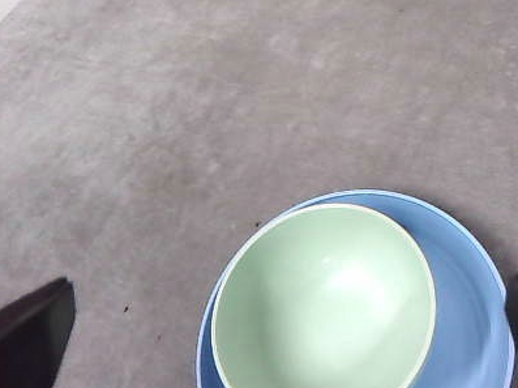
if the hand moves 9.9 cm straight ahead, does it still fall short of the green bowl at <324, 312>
Yep.
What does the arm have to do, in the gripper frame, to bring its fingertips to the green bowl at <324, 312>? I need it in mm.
23 to the right, 171 down, 226 forward
